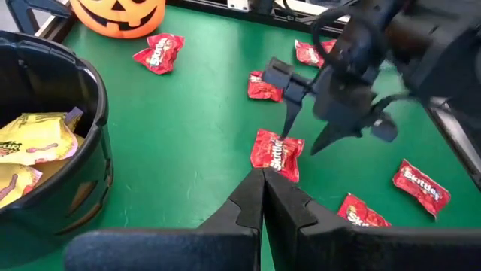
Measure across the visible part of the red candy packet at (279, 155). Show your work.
Real size ≈ 6.6 cm
Edges: (252, 149), (296, 160)
Size in pixels = sqrt((296 - 252)^2 + (160 - 149)^2) = 45 px
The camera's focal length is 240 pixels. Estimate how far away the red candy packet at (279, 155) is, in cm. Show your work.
Depth = focal length * real size / size in pixels = 240 * 6.6 / 45 = 35.2 cm
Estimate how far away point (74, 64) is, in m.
0.210
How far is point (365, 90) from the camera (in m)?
0.248
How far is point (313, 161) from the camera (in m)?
0.372
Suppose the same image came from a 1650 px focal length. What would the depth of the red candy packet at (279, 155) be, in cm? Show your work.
Depth = focal length * real size / size in pixels = 1650 * 6.6 / 45 = 242.0 cm
